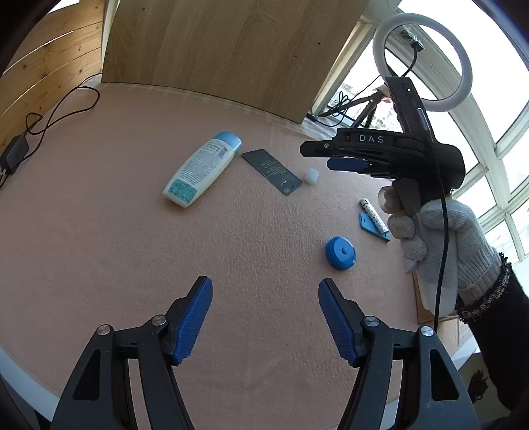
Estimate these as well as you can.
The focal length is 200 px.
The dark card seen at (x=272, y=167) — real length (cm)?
roughly 9.7 cm
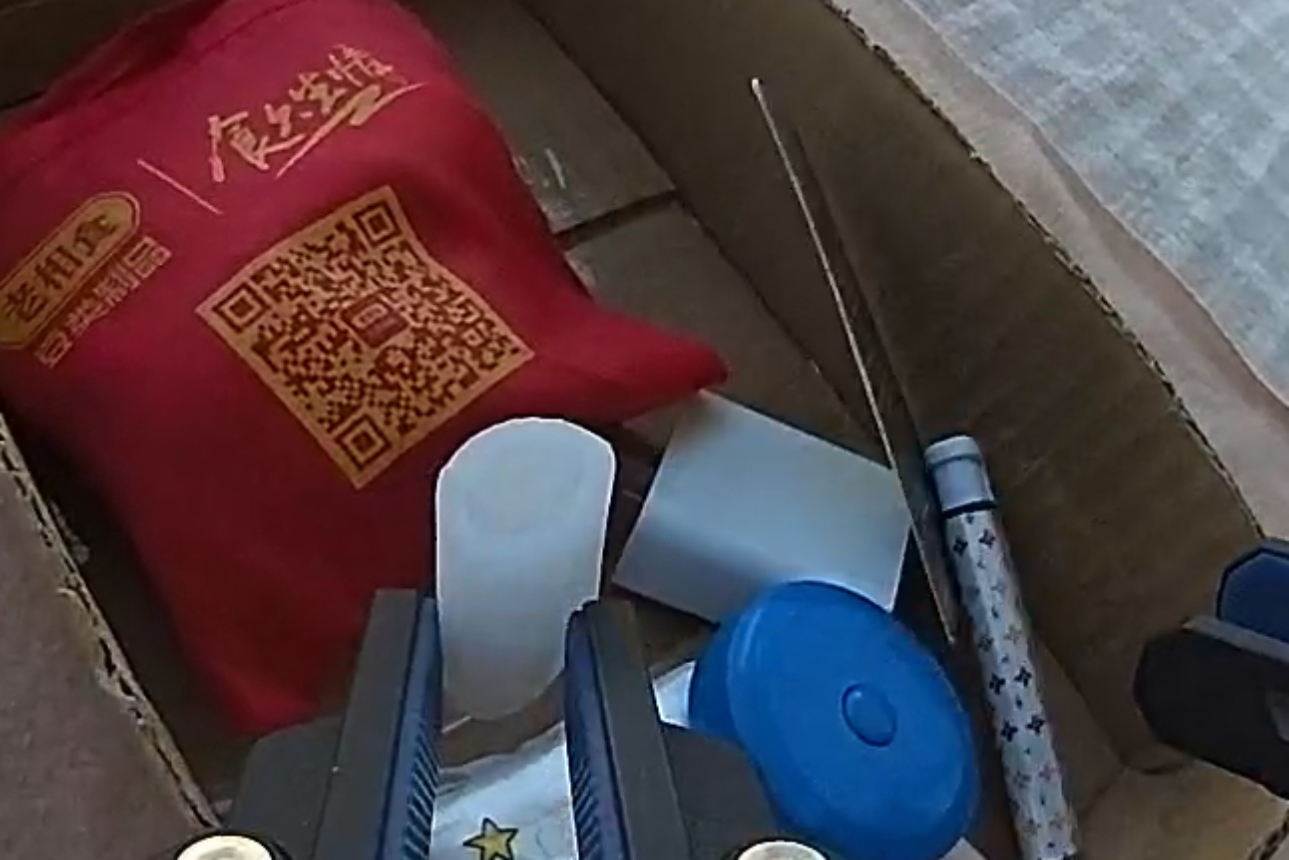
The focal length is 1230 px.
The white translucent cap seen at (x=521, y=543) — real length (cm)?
roughly 3.0 cm
